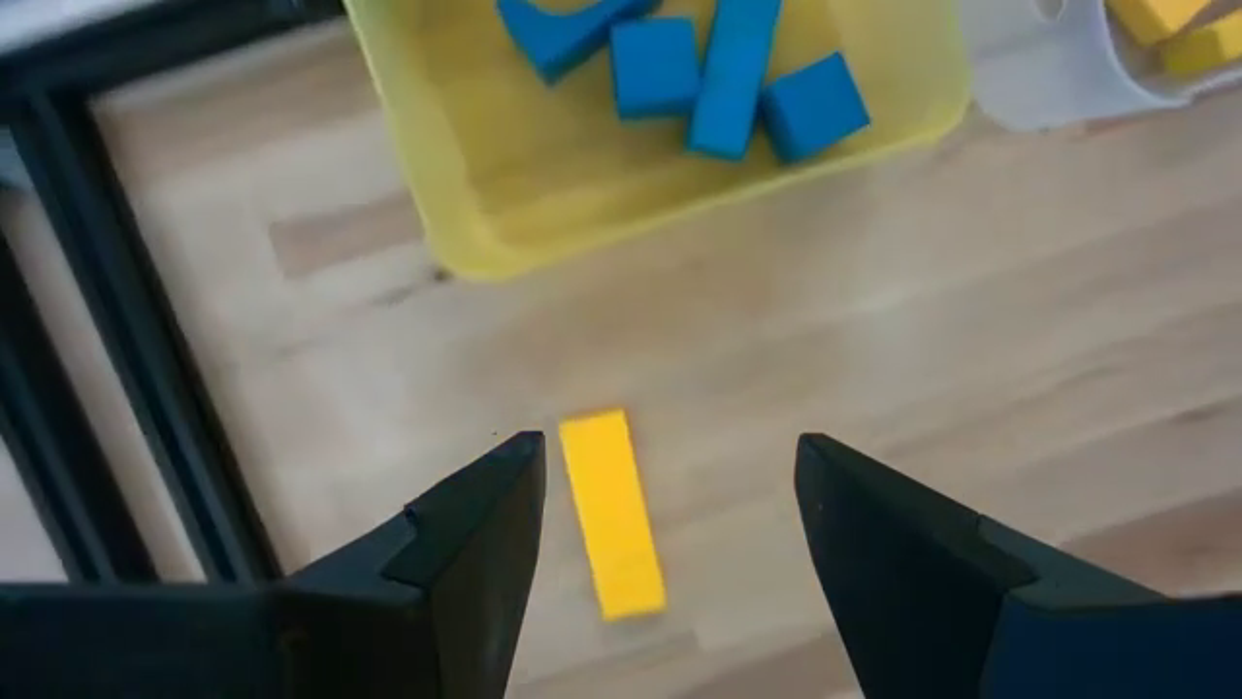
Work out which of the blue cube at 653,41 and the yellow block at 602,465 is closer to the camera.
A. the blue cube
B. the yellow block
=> A
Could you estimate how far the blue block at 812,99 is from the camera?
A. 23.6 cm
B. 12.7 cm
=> A
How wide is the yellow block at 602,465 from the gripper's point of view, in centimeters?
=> 2.9 cm
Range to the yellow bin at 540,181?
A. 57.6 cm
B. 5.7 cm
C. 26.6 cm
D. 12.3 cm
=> C
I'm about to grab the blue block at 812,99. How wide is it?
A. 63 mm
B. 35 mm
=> B
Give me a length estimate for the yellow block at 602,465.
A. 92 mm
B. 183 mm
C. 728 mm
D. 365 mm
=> A
